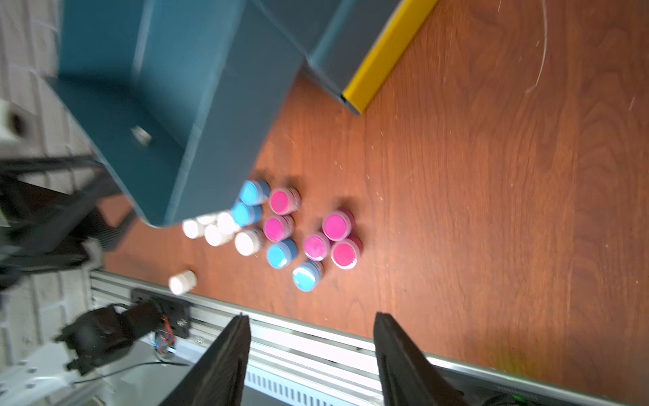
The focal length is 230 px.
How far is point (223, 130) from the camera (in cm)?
13.7
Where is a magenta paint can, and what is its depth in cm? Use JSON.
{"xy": [285, 198], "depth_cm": 30.9}
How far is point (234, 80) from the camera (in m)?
0.123
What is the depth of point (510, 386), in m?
0.226
